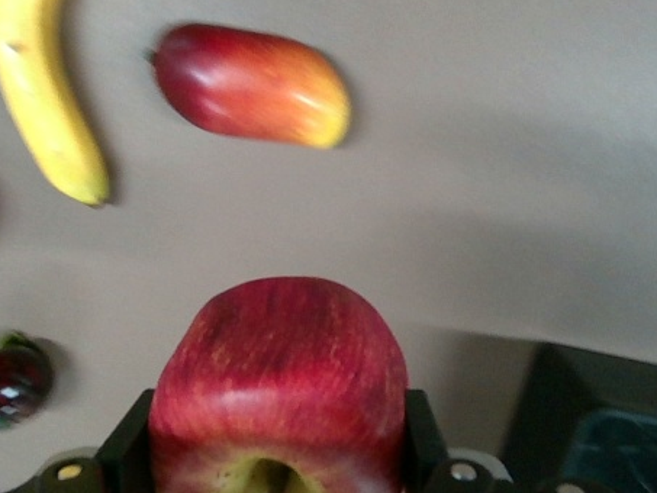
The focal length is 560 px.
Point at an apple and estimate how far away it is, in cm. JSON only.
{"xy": [276, 418], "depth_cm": 12.6}
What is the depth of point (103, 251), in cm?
40.3
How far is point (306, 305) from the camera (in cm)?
15.2
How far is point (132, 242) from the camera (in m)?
0.401
